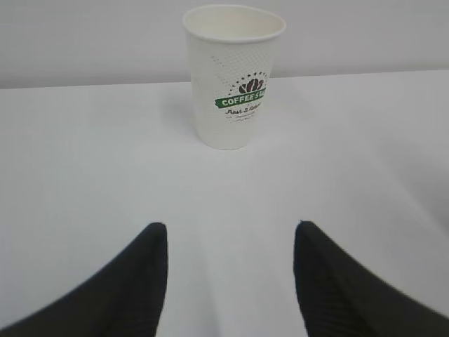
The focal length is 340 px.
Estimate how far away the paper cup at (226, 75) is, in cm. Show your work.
Actual size ≈ 7.5 cm
Edges: (188, 64), (267, 87)
Size in the image = √((267 − 188)² + (87 − 64)²) = 82 px
Distance from the camera = focal length × actual size / size in the image = 340 × 7.5 / 82 = 31.1 cm
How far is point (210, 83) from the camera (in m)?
0.292
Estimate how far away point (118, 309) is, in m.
0.071
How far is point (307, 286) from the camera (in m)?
0.104
